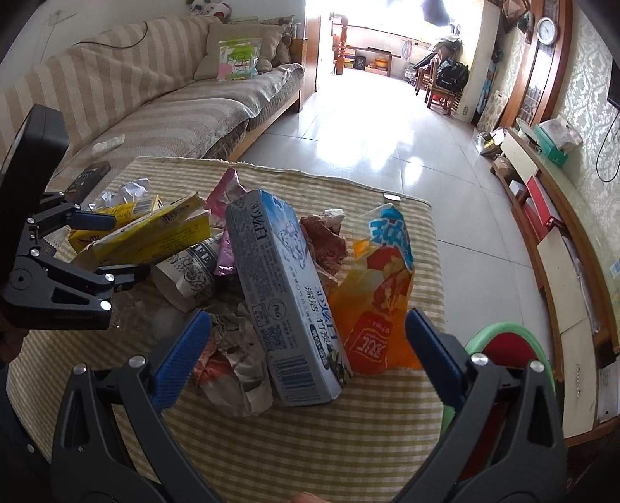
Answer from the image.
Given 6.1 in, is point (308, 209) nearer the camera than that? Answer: no
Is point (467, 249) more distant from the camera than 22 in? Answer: yes
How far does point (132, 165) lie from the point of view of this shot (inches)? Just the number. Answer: 13.9
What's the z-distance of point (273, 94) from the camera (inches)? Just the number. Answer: 39.4
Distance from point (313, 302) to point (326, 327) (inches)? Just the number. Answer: 0.8
